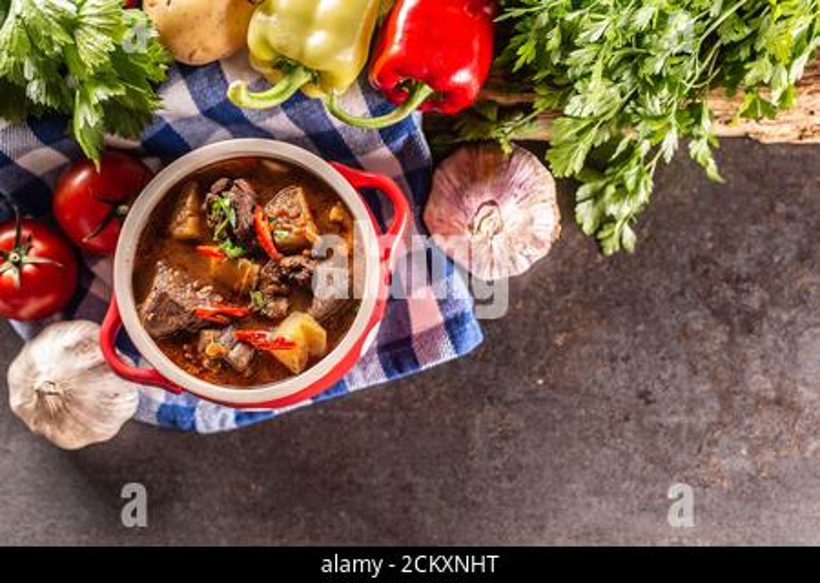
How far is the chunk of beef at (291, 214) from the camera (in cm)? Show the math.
Edge pixels: (279, 190), (301, 251)
Physical size ≈ 2.6 cm
Apparent size = √((301 − 279)² + (251 − 190)²) = 65 px
Focal length ≈ 1170 px
Distance from the camera = focal length × physical size / apparent size = 1170 × 2.6 / 65 = 46.8 cm
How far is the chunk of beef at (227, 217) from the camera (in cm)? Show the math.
Edge pixels: (234, 178), (234, 247)
Physical size ≈ 2.8 cm
Apparent size = 247 − 178 = 69 px
Distance from the camera = focal length × physical size / apparent size = 1170 × 2.8 / 69 = 47.5 cm
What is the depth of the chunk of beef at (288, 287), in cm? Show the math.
Edge pixels: (280, 256), (280, 319)
Physical size ≈ 2.5 cm
Apparent size = 319 − 256 = 63 px
Distance from the camera = focal length × physical size / apparent size = 1170 × 2.5 / 63 = 46.4 cm
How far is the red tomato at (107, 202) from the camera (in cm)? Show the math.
Edge pixels: (127, 151), (78, 247)
Physical size ≈ 4.6 cm
Apparent size = √((127 − 78)² + (247 − 151)²) = 108 px
Distance from the camera = focal length × physical size / apparent size = 1170 × 4.6 / 108 = 49.8 cm
